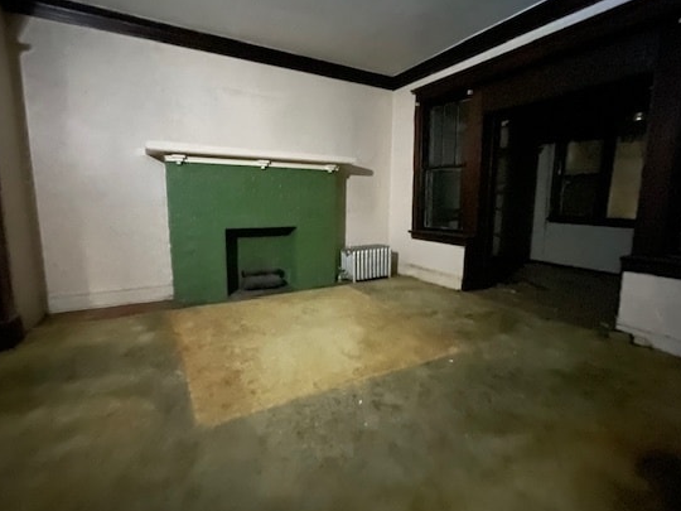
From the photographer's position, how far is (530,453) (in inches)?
52.0

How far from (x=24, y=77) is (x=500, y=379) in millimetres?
4040

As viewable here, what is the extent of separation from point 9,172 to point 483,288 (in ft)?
14.4

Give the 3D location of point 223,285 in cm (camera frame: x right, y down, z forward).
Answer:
(-118, 30, 322)

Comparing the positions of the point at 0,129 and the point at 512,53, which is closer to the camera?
the point at 0,129

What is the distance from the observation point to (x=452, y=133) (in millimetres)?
3840

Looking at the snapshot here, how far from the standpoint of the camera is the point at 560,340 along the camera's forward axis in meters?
2.37

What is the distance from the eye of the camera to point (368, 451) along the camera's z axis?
1.31 meters

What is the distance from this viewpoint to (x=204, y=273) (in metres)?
3.14

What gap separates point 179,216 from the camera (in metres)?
2.97

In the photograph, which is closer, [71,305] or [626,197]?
[71,305]

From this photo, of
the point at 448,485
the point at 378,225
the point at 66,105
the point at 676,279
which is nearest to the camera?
the point at 448,485

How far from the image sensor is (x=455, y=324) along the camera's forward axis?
2.64 m

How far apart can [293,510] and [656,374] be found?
216 cm

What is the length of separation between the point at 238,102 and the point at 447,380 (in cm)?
316

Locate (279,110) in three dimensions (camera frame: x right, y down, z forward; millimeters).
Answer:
(-680, -1605, 3488)

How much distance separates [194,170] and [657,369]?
12.1ft

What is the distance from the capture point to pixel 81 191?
8.88 ft

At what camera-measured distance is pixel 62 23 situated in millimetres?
2497

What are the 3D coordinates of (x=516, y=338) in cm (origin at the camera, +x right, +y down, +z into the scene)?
(127, 60, 239)

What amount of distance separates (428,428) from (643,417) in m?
1.02

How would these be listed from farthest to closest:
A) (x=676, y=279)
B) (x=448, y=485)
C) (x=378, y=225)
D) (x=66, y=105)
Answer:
(x=378, y=225), (x=66, y=105), (x=676, y=279), (x=448, y=485)
